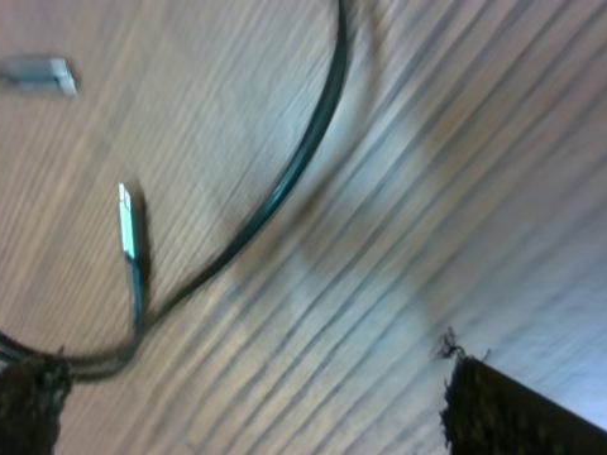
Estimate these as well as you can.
From the lens, the spot at (x=310, y=41) is about 0.138 metres away.
Relative to the camera, the spot at (x=215, y=277) sits at a depth of 0.166 metres.
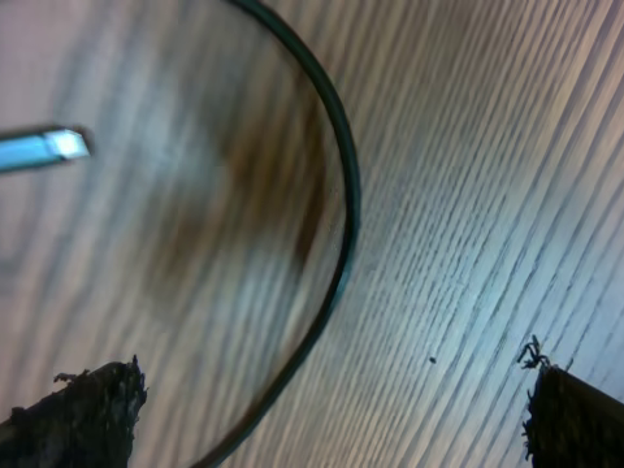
From the lens, the spot at (x=35, y=82) is about 0.125 metres away.
Relative to the camera, the spot at (x=516, y=83) sits at a depth of 0.135 metres.
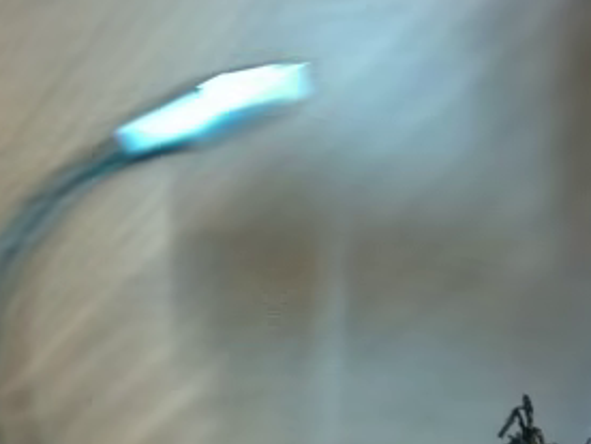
From the lens, the spot at (x=420, y=241) is about 0.144 metres away.
Relative to the camera, the spot at (x=206, y=151) sits at a depth of 0.152 metres.
